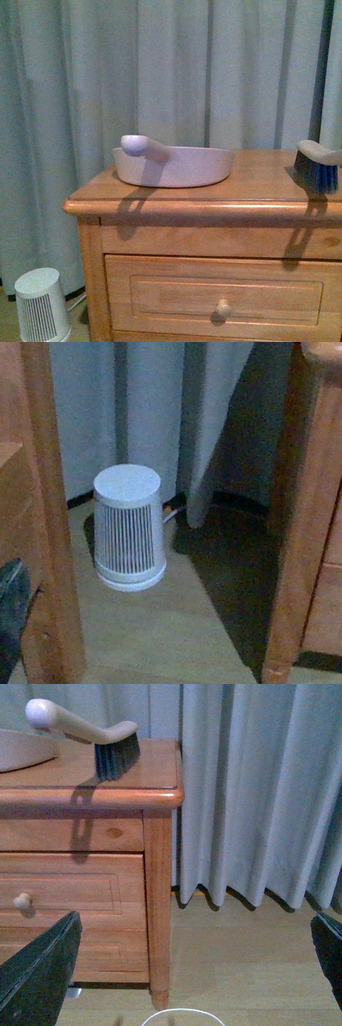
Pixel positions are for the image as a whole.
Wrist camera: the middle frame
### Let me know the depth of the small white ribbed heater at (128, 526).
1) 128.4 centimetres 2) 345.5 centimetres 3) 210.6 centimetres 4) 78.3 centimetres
4

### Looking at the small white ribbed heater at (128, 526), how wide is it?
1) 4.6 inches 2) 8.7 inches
1

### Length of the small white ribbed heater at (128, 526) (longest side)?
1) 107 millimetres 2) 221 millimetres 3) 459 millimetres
2

